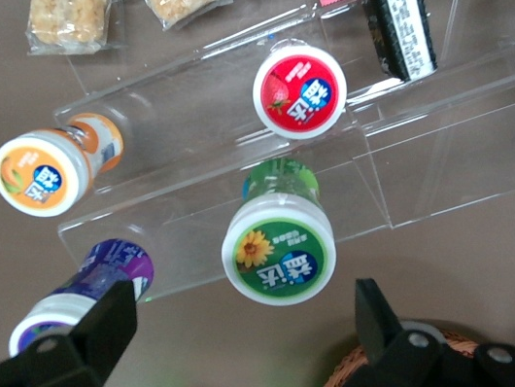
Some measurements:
Operator: Euclidean distance, fingertips → the green gum at pixel (280,248)?
A: 27.3 cm
B: 12.8 cm
C: 6.0 cm
D: 2.8 cm
Robot: D
